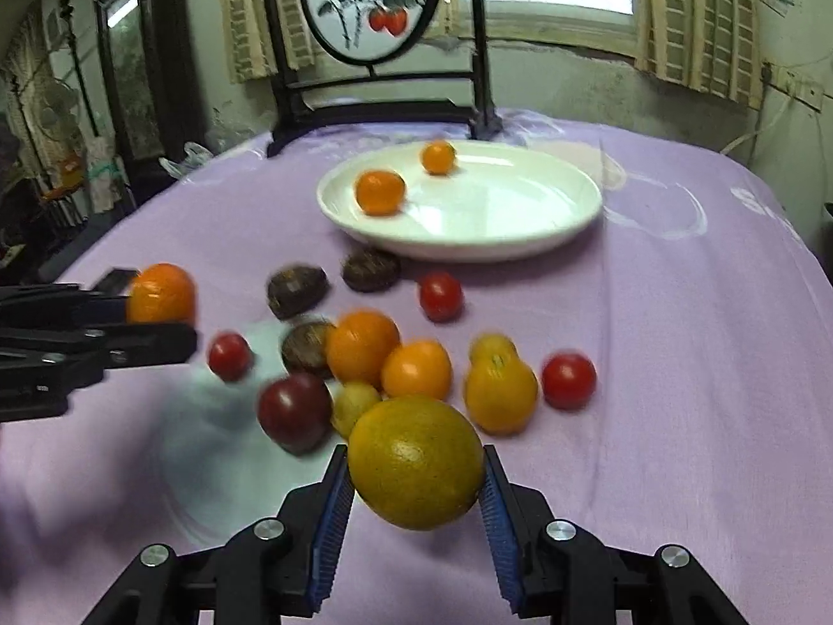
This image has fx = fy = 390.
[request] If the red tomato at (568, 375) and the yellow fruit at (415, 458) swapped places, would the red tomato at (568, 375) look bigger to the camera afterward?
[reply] Yes
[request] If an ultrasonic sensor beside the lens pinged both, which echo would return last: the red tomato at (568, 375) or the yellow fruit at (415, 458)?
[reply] The red tomato
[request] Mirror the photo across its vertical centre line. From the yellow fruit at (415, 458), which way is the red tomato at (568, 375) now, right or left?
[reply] Left
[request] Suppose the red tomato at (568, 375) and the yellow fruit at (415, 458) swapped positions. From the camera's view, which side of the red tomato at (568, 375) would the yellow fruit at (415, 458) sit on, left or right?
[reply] Right
